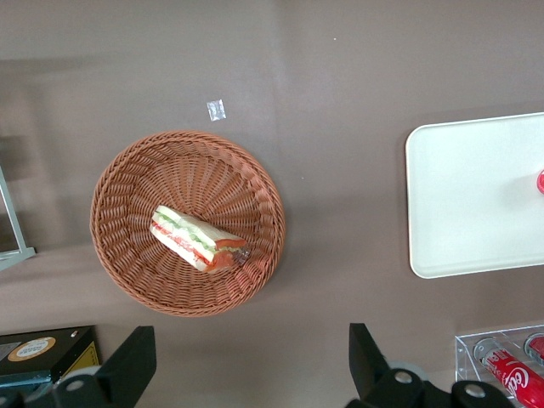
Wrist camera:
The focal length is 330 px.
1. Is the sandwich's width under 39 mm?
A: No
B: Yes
A
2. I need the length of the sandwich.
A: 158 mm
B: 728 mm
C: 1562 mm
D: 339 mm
A
